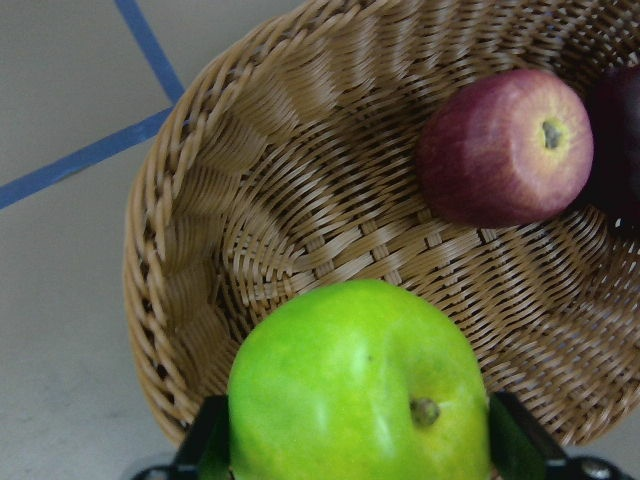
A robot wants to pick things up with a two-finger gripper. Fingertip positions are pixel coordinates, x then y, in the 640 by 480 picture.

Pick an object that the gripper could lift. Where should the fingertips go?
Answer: [[474, 66], [521, 239]]

